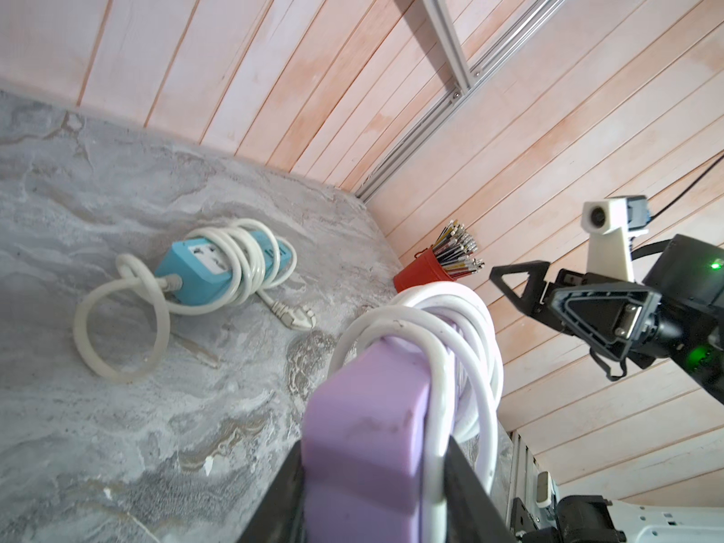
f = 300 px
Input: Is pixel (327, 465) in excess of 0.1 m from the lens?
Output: No
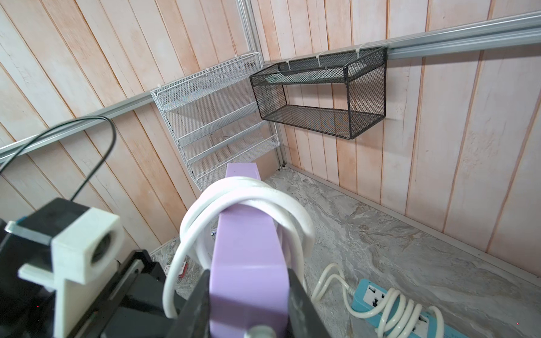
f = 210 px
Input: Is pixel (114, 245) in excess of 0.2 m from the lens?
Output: No
